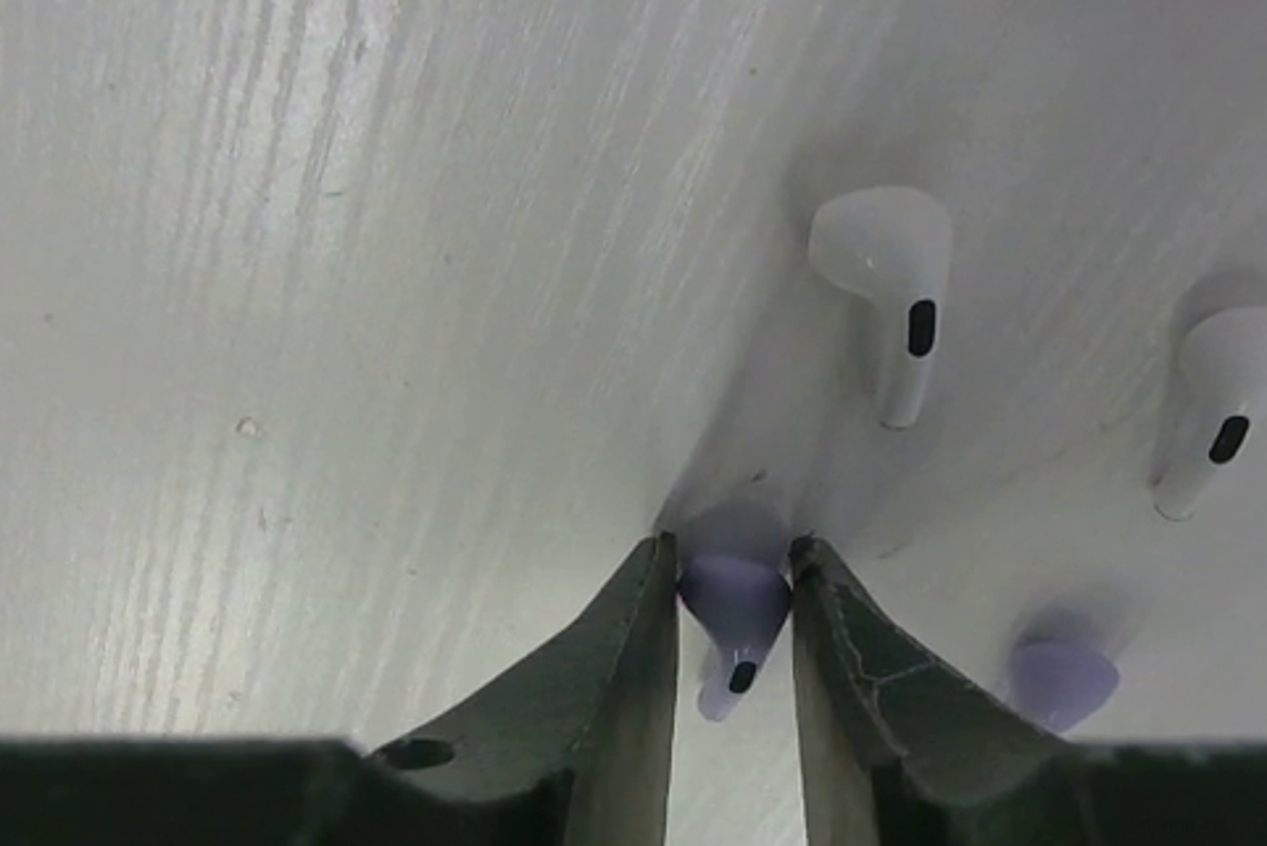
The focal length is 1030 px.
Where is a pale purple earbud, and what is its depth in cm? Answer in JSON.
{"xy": [1060, 681], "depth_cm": 15.8}
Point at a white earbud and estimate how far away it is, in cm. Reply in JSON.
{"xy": [881, 246], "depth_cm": 11.7}
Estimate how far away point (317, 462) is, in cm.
14.1
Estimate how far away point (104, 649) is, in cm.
15.9
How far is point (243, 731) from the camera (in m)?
0.168
